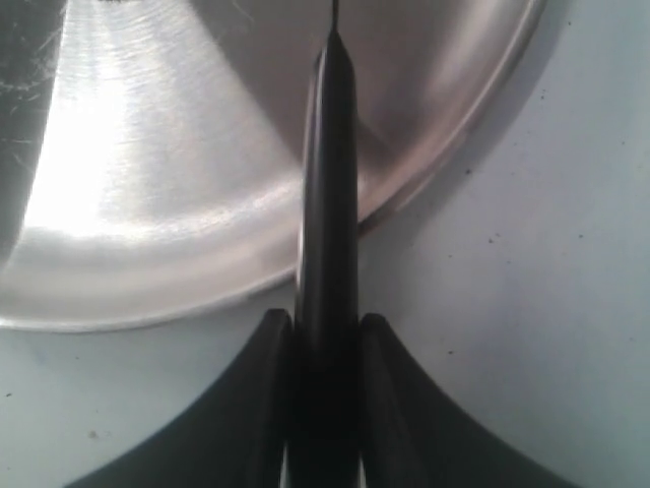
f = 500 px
The point at column 403, row 261 sits 14cm from the camera.
From the viewpoint of this photo, the point at column 472, row 201 is 14cm away.
Looking at the point at column 321, row 206 and the point at column 191, row 438, the camera sits closer to the point at column 191, row 438.
